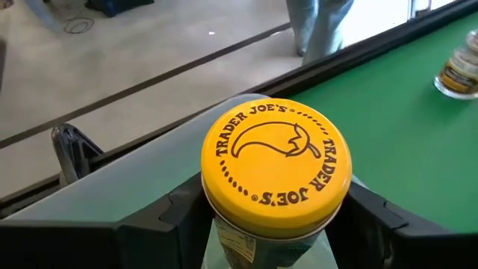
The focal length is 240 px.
I'm wondering whether the yellow lid is less wide than 4 inches. Answer: Yes.
